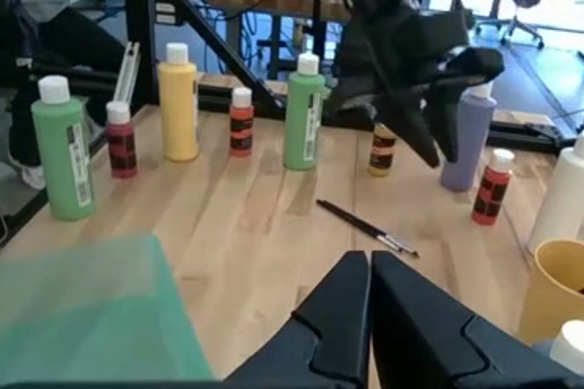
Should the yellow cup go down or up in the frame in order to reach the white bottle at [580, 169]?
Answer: up
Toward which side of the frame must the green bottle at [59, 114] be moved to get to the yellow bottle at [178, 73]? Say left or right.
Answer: right
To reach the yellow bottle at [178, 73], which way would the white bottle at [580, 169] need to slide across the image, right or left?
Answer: left
